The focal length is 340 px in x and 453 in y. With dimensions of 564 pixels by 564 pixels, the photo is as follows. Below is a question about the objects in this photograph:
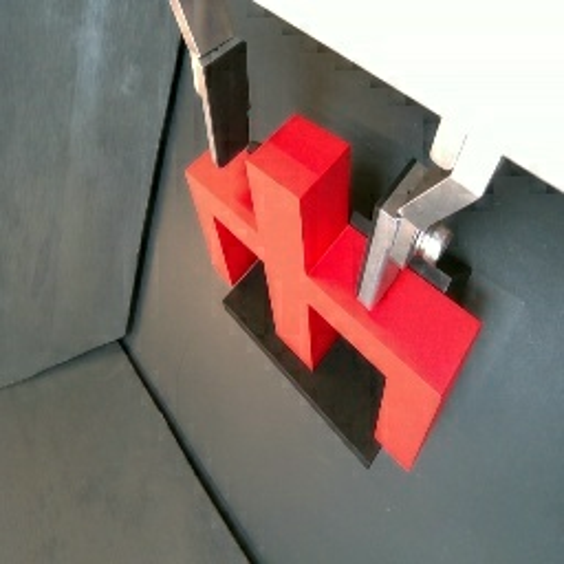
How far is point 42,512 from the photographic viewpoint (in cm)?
32.3

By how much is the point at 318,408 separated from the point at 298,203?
0.329 ft

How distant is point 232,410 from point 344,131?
0.613ft

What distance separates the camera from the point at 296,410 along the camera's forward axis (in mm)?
246

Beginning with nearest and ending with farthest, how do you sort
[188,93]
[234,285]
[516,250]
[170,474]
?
1. [516,250]
2. [234,285]
3. [188,93]
4. [170,474]

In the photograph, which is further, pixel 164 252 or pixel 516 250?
pixel 164 252

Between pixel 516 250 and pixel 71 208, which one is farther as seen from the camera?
pixel 71 208

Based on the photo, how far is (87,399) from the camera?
0.369 metres

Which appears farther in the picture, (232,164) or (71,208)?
(71,208)

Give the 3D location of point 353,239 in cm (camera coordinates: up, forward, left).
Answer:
(1.4, 15.4, -3.5)

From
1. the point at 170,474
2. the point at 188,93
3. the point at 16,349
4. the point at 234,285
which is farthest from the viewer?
the point at 16,349

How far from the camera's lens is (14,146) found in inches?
12.34

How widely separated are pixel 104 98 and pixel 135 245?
10.4cm

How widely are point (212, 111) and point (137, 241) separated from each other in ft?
0.743

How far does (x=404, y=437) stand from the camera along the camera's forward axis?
0.496 feet

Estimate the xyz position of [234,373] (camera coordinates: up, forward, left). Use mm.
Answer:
(-57, 283, 34)

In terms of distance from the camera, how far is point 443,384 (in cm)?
11.7

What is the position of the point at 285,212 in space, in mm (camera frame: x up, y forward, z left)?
(20, 134, -4)

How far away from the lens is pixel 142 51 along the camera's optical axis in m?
0.290

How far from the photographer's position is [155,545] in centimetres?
29.3

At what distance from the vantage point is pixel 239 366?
280mm

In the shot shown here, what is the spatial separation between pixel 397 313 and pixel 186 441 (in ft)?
0.861

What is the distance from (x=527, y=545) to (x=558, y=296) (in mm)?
91
